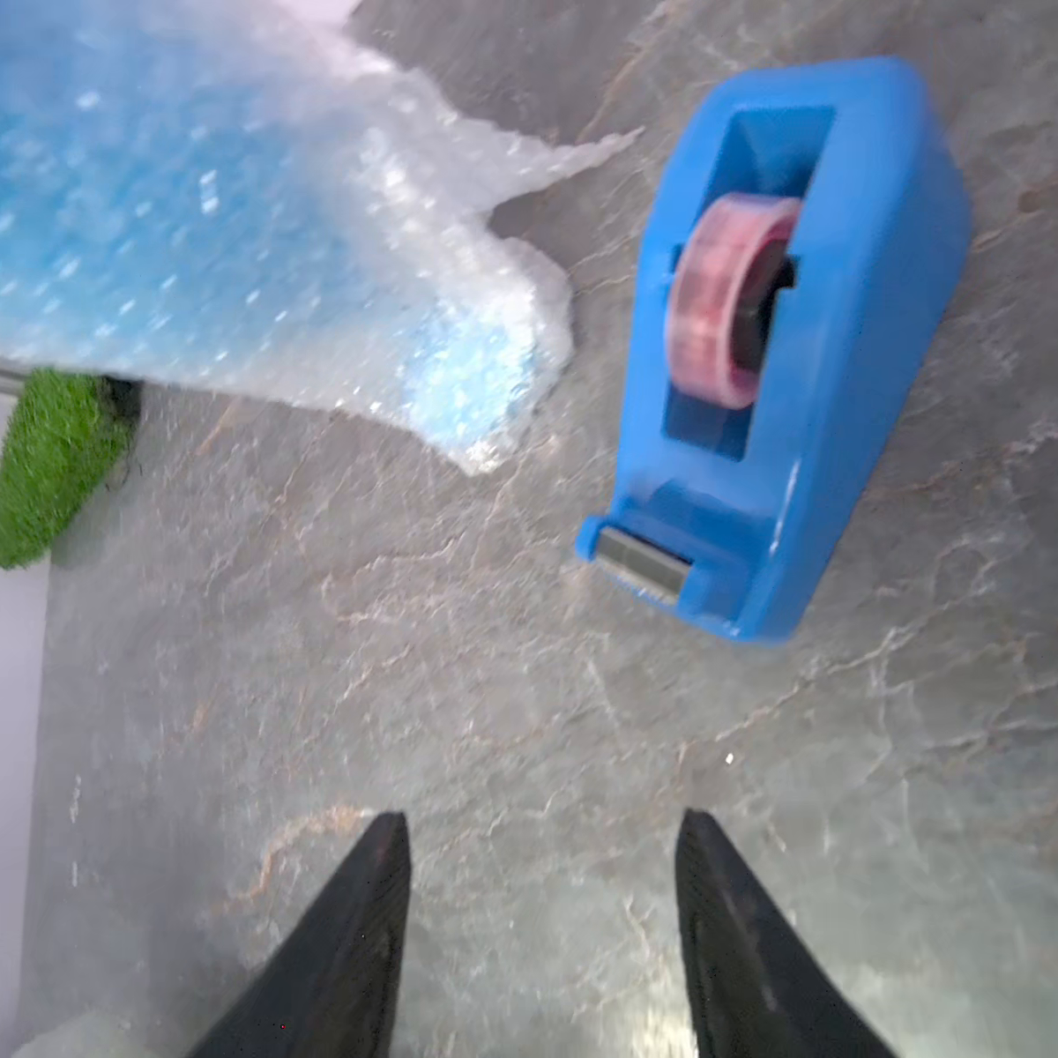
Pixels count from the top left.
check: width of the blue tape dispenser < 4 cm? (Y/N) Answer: N.
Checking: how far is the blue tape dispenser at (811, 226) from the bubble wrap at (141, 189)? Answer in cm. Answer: Approx. 12.9 cm.
